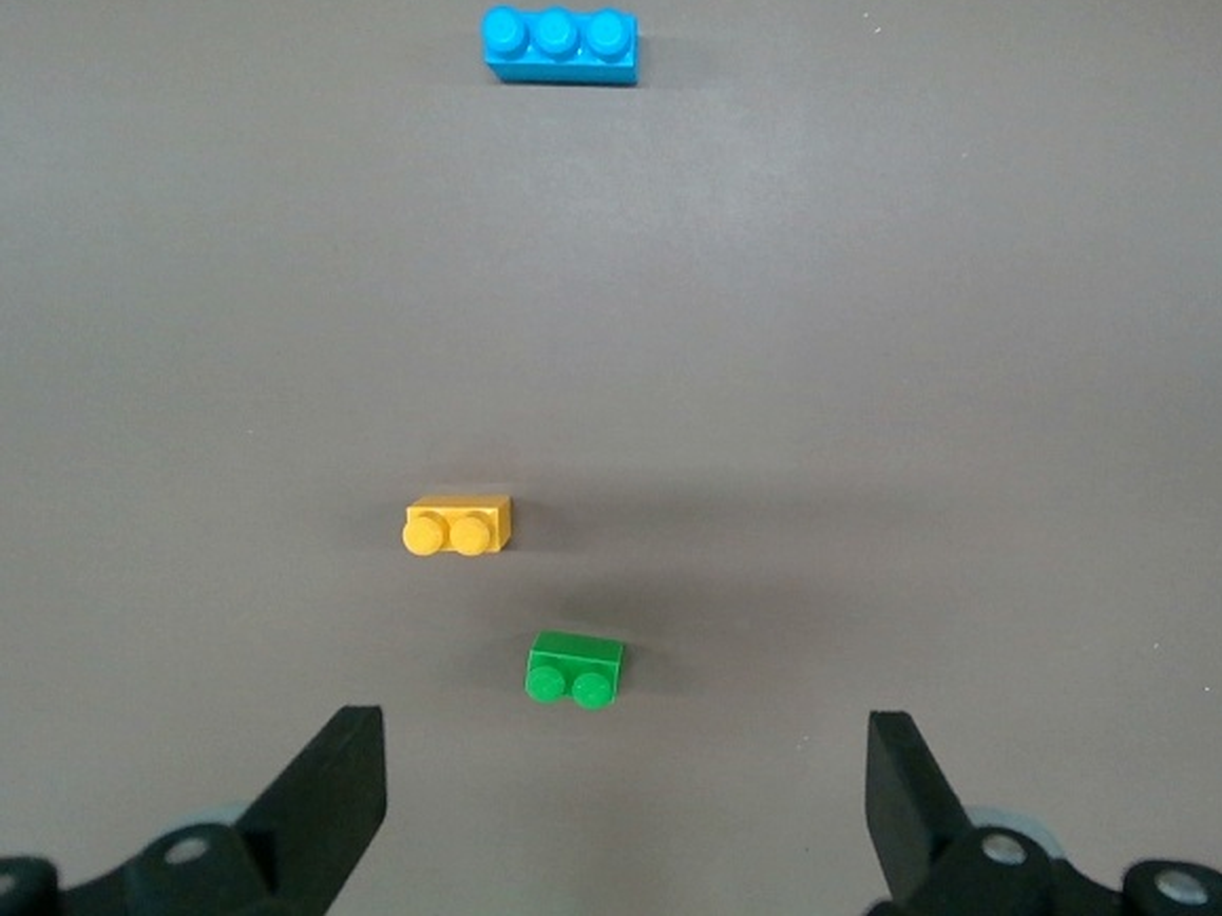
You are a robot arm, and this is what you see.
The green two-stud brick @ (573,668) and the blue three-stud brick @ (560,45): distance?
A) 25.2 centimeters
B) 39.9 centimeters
B)
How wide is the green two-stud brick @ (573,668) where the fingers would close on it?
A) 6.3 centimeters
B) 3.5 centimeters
A)
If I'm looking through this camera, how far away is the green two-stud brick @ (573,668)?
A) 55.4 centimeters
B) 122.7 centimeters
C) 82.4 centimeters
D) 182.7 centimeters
A)
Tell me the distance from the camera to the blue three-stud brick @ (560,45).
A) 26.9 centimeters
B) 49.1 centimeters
B)
